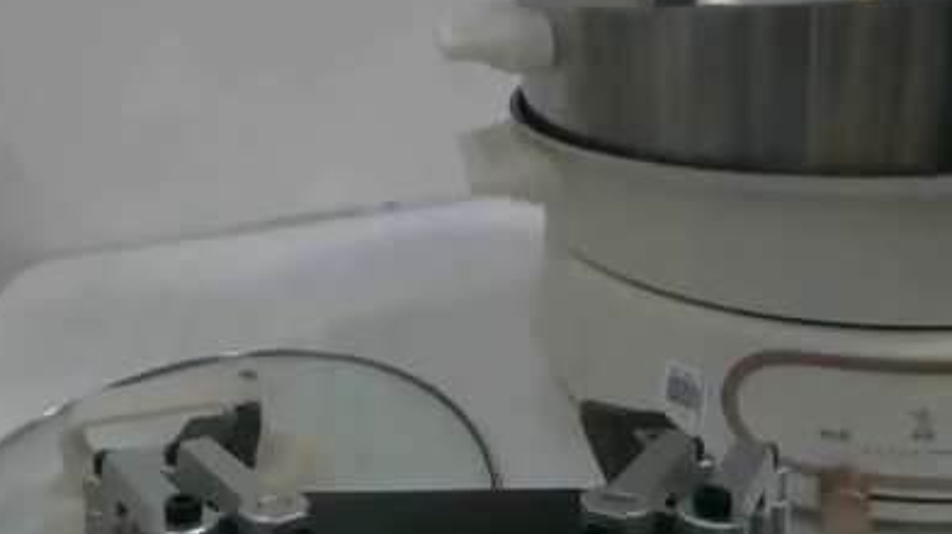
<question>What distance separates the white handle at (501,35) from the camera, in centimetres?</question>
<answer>Estimated at 33.2 cm.</answer>
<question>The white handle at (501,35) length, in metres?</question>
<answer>0.049 m, roughly.</answer>
